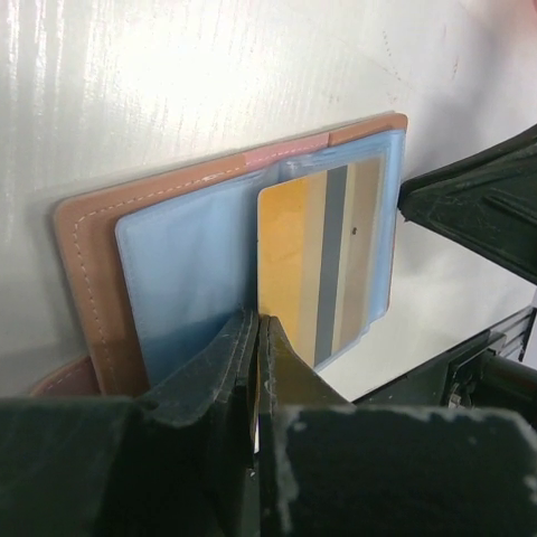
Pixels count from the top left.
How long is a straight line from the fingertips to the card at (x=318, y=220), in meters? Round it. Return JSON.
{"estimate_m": 0.04}
